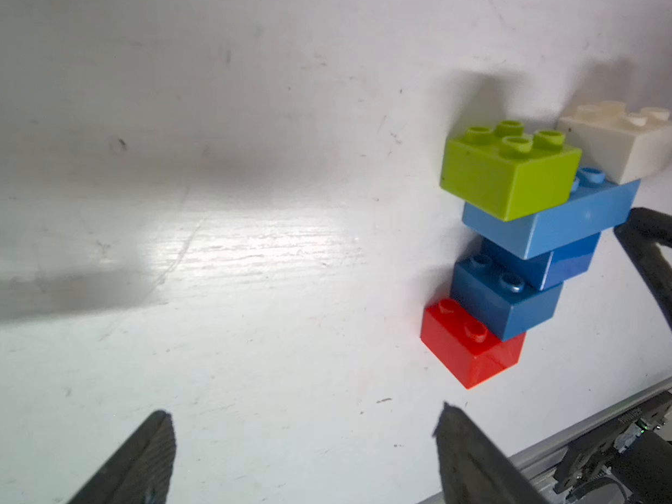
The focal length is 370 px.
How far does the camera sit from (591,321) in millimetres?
285

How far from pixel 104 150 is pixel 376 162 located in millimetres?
82

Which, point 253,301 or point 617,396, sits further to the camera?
point 617,396

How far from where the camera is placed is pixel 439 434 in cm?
10.0

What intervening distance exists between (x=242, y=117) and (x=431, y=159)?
7.3 cm

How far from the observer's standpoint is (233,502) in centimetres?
17.9

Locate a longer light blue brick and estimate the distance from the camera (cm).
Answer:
(574, 225), 14.7 cm

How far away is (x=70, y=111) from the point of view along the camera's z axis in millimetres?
79

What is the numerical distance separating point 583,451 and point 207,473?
15.46 inches

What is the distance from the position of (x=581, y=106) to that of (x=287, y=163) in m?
0.137

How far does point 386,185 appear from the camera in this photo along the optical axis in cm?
13.4

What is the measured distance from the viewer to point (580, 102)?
0.164 metres

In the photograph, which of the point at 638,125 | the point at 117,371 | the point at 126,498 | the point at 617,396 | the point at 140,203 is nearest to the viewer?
the point at 126,498

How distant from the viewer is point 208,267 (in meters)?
0.115

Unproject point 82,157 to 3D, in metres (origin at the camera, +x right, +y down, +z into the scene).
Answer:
(-0.063, -0.022, 0.085)

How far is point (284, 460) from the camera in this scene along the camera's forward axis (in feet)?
0.600

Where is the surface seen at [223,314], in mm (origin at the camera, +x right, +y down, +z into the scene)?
(-39, 20, 127)

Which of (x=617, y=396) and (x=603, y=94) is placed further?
(x=617, y=396)
